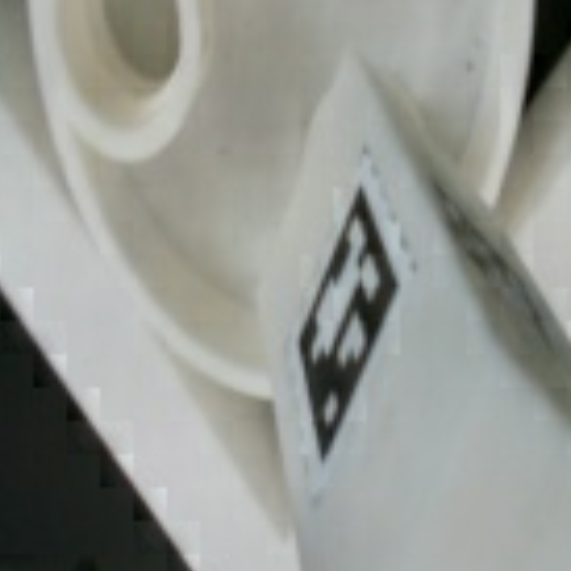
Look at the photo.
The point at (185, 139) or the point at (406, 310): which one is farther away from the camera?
The point at (185, 139)
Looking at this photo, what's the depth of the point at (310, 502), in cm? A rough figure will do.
10 cm
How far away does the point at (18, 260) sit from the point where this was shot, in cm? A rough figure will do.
15 cm
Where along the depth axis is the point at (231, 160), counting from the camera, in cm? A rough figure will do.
17 cm
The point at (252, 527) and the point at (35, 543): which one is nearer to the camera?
The point at (252, 527)
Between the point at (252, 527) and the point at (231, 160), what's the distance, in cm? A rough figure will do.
5 cm
